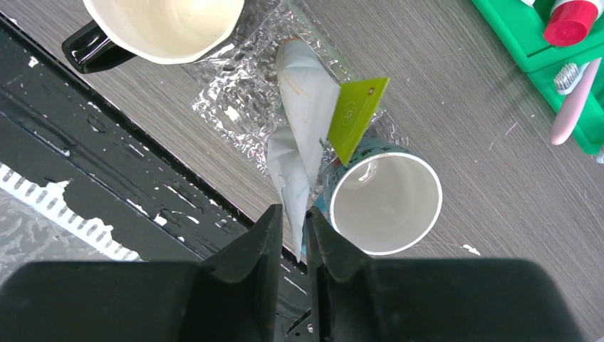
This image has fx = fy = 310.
**Question:** What is the distance between the camera and point <520, 137>? Answer in inches. Roughly is fine. Digits only.
**Answer:** 13

**Question:** Work out how far point <219, 58> is from the camera's viewpoint. Answer in inches. Roughly is fine. Digits only.
**Answer:** 8

**Question:** Ranking point <75, 137> and point <347, 284> by distance from the camera, which comes out farther?
**Answer:** point <75, 137>

**Question:** Point <191, 73> — depth? Answer in inches. Roughly is fine. Digits only.
**Answer:** 11

**Question:** From point <116, 102>, how far is point <347, 284>? Answer in inches. Roughly is fine. Digits only.
**Answer:** 12

**Question:** how much deeper in the frame is point <458, 252> than point <116, 102>
Answer in inches. Roughly is fine. Digits only.
**Answer:** 4

**Question:** Measure point <75, 137> to point <520, 137>, straight line. Answer in inches. Roughly is fine. Digits only.
**Answer:** 18

**Question:** How far is it from point <191, 73> over to point <458, 252>? Answer in inches. Roughly is fine. Digits only.
**Answer:** 14

